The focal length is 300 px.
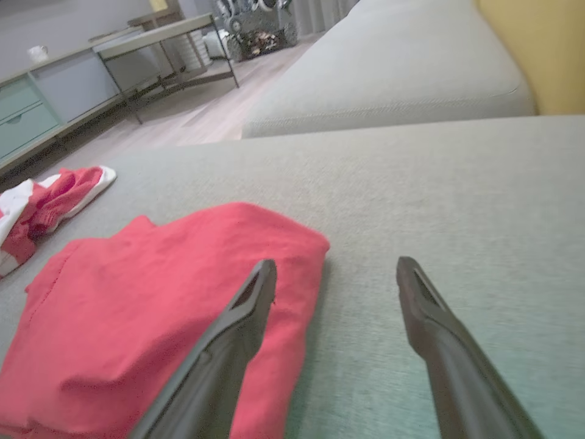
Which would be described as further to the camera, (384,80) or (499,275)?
(384,80)

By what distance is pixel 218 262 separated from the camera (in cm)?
15.7

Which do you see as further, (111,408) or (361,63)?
(361,63)

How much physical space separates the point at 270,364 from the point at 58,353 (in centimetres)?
10.6

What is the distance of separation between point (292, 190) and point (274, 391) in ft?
0.63

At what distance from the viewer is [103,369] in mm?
137

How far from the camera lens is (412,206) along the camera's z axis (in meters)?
0.22

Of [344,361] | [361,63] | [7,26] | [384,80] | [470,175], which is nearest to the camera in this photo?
[344,361]

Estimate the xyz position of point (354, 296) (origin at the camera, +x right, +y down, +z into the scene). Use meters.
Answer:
(0.039, 0.048, 0.180)

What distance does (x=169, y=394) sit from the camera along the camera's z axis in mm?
62

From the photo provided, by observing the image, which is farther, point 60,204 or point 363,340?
point 60,204

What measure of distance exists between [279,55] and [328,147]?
2968 millimetres

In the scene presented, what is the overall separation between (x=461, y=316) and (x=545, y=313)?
4.2 cm

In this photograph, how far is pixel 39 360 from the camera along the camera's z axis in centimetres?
15.6

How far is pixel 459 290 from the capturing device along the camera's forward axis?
0.16 m

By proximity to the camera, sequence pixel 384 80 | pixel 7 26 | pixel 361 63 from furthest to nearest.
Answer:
pixel 7 26 > pixel 361 63 > pixel 384 80

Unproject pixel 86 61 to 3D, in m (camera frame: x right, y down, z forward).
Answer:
(-1.405, -1.079, 2.285)

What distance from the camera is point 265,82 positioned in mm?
2279

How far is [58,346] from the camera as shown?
0.519 feet

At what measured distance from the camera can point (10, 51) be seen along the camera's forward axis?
211.7cm

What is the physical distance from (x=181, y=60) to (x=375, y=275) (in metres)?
3.46

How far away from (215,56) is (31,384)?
3.92m

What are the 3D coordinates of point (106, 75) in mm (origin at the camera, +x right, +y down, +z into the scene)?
(-1349, -1048, 2420)
